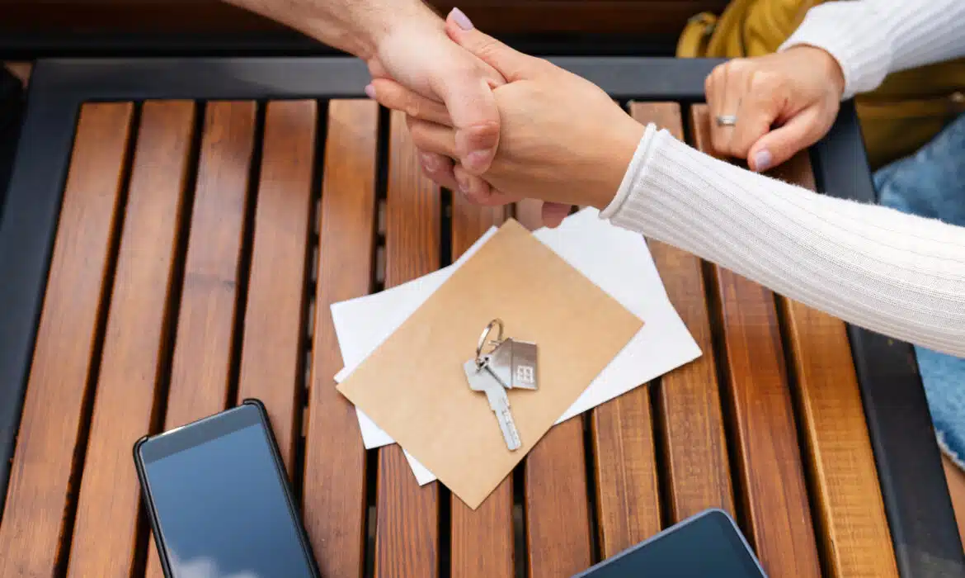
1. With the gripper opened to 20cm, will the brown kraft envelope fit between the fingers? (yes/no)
Yes.
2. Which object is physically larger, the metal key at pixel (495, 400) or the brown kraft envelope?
The brown kraft envelope.
